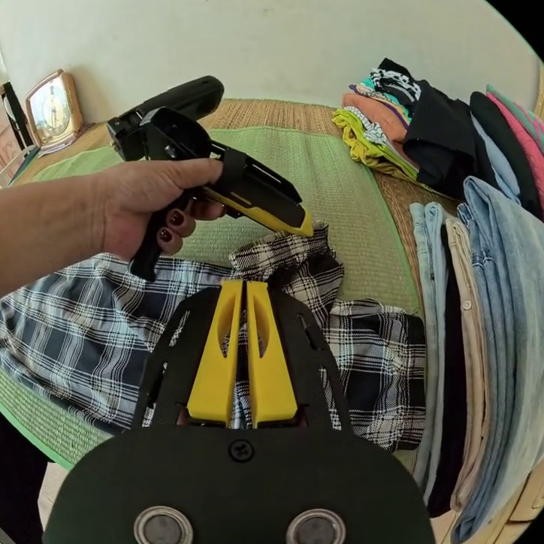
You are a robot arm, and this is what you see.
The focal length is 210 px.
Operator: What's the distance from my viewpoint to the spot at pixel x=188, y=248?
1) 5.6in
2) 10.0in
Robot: 2
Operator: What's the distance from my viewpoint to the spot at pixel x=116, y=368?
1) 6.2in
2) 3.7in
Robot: 1
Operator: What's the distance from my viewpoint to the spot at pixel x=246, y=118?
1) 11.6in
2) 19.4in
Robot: 2
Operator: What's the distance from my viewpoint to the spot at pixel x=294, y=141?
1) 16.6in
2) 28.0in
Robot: 1
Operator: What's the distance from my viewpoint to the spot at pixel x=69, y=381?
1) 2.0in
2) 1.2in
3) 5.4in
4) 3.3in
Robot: 3
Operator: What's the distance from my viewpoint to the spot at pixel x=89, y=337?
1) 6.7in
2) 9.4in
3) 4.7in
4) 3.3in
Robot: 1
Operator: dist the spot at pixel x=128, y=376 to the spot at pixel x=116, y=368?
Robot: 0.7in
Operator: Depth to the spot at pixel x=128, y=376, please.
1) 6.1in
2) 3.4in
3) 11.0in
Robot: 1
